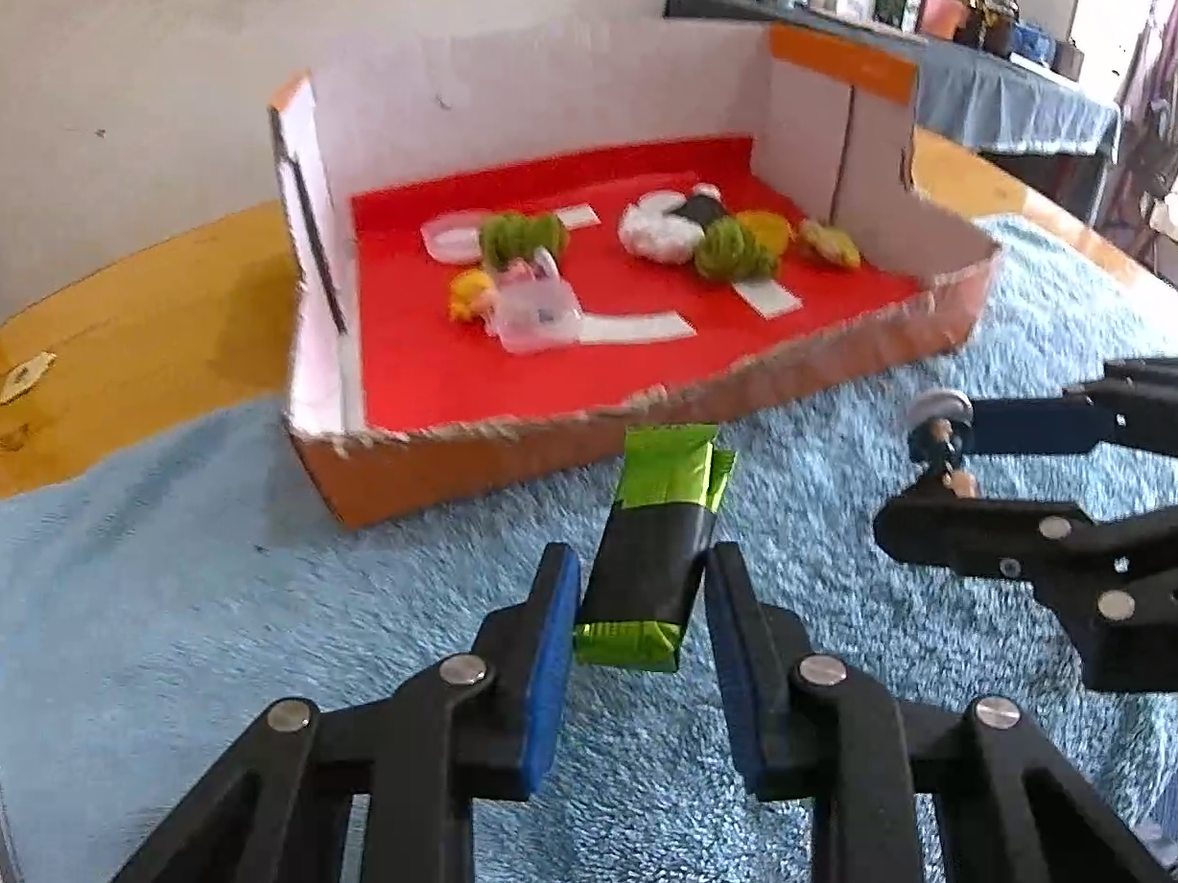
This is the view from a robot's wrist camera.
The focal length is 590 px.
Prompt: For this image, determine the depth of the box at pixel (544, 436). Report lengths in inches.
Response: 6.2 inches.

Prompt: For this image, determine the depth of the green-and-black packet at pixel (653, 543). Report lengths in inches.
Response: 4.7 inches.

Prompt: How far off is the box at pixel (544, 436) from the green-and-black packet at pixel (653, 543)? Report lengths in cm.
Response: 5.2 centimetres.

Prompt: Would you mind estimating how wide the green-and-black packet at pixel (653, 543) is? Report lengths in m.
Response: 0.021 metres.

